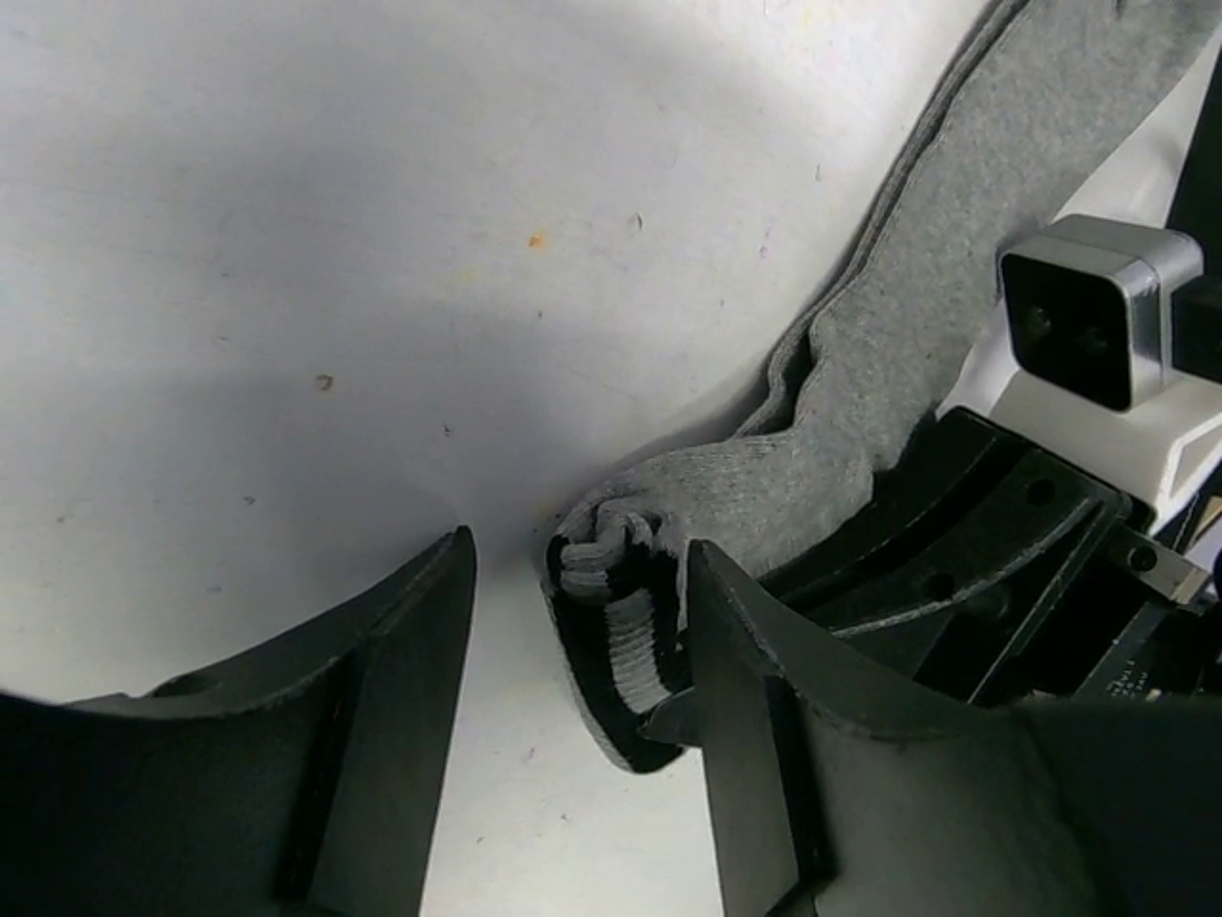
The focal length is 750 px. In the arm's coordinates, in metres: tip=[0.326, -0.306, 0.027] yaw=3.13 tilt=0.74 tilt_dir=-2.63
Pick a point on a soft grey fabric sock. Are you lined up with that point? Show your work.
Soft grey fabric sock: at (1054, 81)
Spot straight below the gripper: (535, 516)
Error right in the picture ≈ 0.158 m
Error up in the picture ≈ 0.080 m
Picture right, in the arm's axes = (cos(yaw), sin(yaw)) = (cos(3.13), sin(3.13)) = (-1.000, 0.012)
Picture up, in the arm's axes = (-sin(yaw), cos(yaw)) = (-0.012, -1.000)
Move = error right × picture right + error up × picture up = 0.158 × (-1.000, 0.012) + 0.080 × (-0.012, -1.000) = (-0.159, -0.078) m
Target = tip + move = (0.326, -0.306) + (-0.159, -0.078) = (0.167, -0.384) m
Distance to move = √((-0.159)² + (-0.078)²) = 0.177 m
Lined up (within 0.02 m)? 0.177 ≥ 0.02, so no
